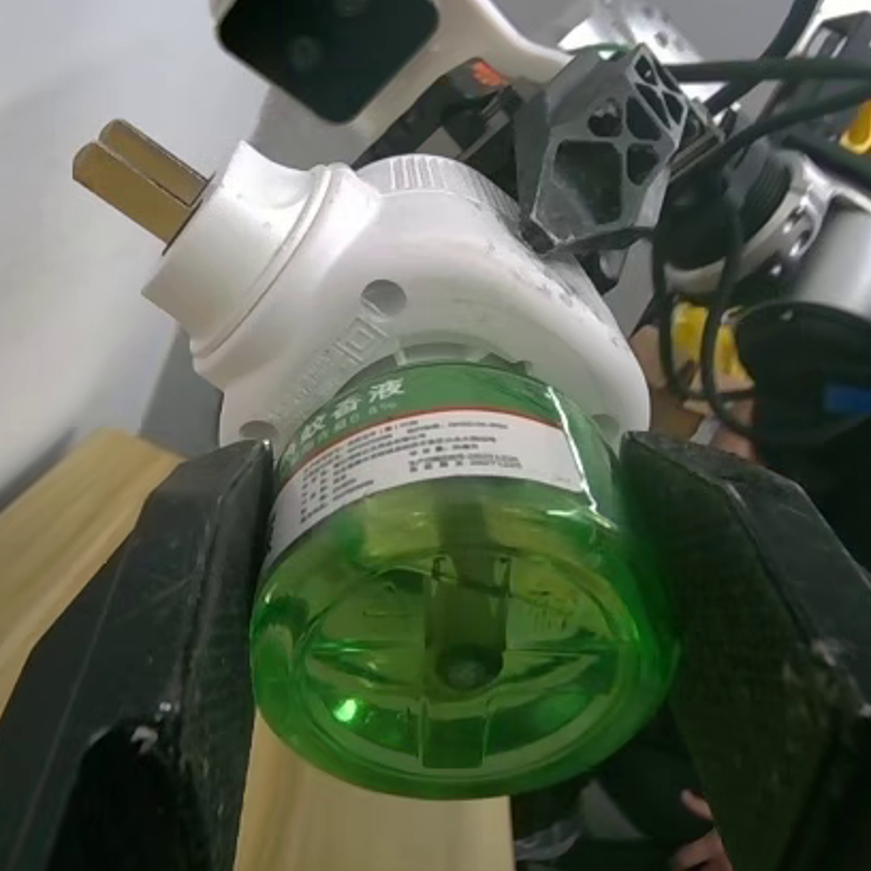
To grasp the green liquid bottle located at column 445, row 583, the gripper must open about 4 centimetres.
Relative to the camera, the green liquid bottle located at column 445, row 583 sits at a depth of 8 centimetres.
